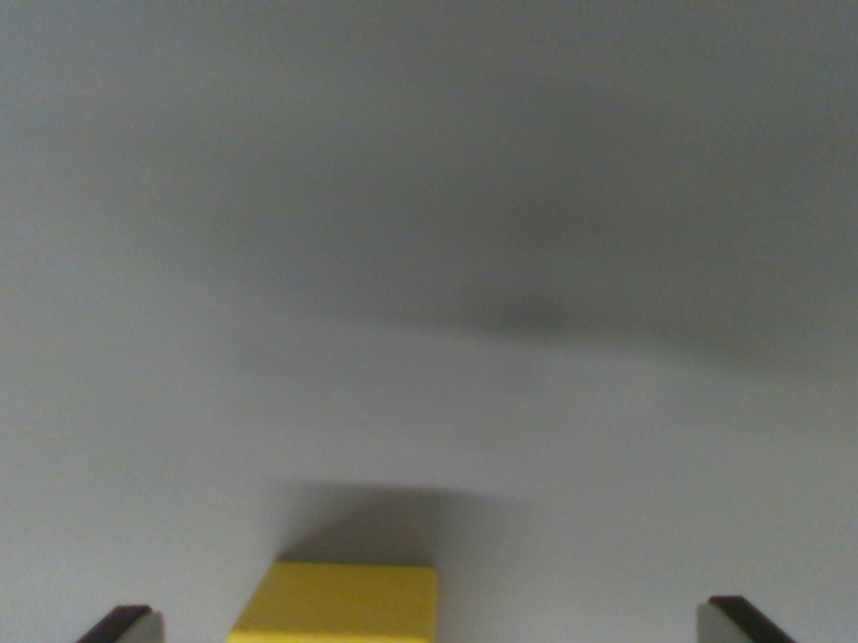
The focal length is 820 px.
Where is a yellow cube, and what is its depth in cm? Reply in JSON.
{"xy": [304, 602], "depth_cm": 18.5}
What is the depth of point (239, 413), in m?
0.211
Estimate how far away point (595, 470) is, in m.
0.212
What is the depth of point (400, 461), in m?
0.212
